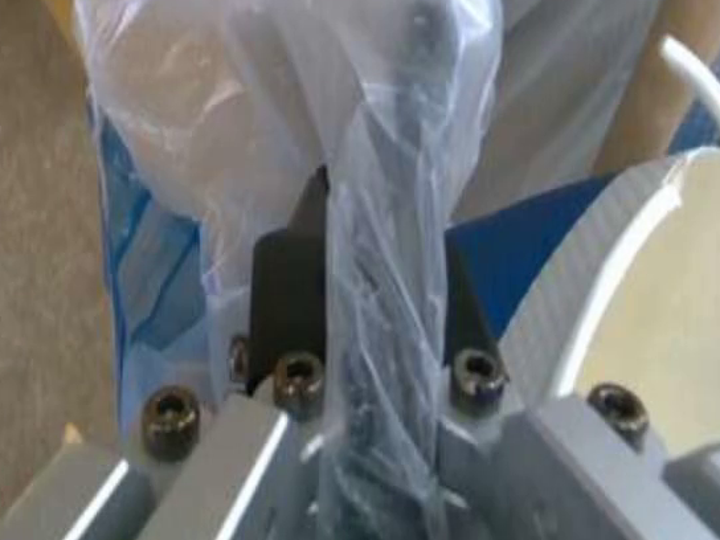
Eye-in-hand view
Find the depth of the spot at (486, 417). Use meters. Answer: Approximately 0.10 meters
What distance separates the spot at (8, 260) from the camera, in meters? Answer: Approximately 0.49 meters
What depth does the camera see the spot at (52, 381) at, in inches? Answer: Approximately 18 inches
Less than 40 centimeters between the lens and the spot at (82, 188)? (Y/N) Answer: N
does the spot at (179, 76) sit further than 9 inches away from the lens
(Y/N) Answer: N
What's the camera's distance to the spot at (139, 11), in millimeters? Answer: Approximately 141 millimeters
